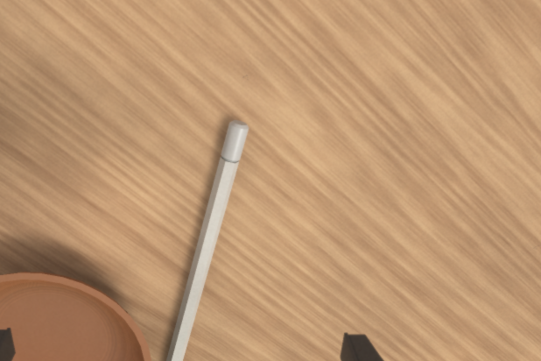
Is the pencil on the gripper's line, within 1.2 centimeters? -> Nope
Approach-axis distance from fingertips to the bowl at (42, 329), please. -> 7.4 centimeters
How far do the fingertips need to slide left or right to match up with the bowl? -> 6.5 centimeters to the left
Tell me whether the jaws would still fall short of the pencil once pushed 5 centimeters along their axis. -> Yep
L/R offset to the point at (298, 348) from the tips? -> 4.9 centimeters to the right
